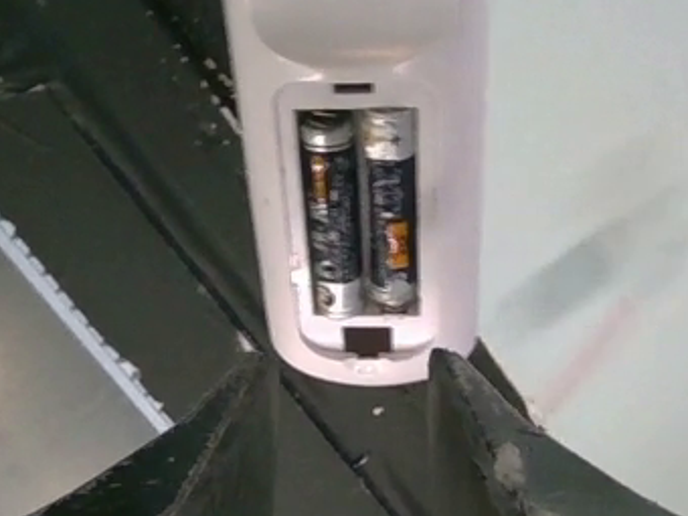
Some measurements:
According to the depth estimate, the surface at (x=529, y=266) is 39.9 cm from the camera.
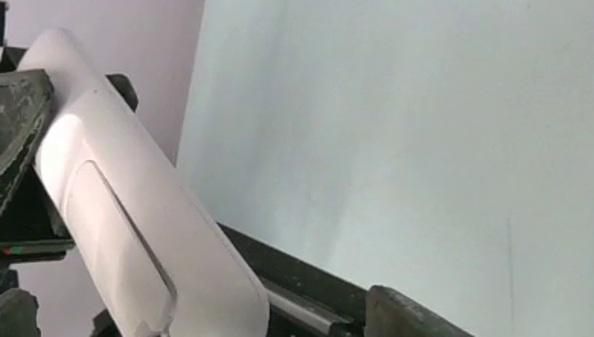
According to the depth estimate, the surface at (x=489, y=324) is 38.9 cm from the camera.
